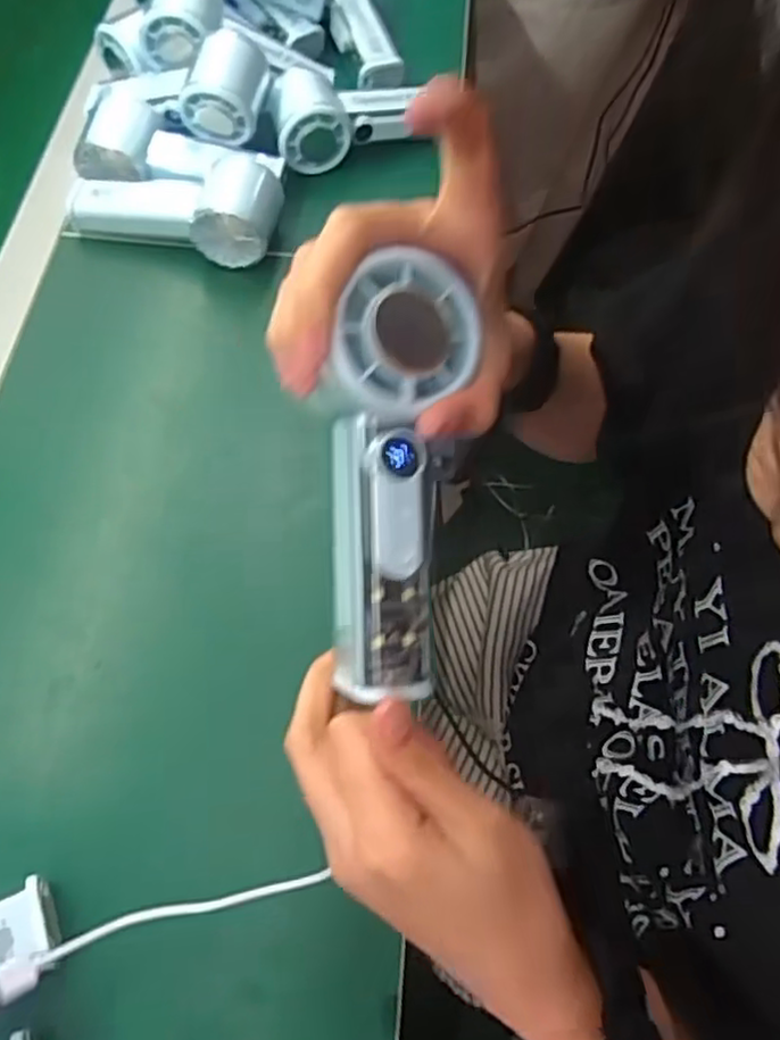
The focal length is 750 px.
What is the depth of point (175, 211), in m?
0.523
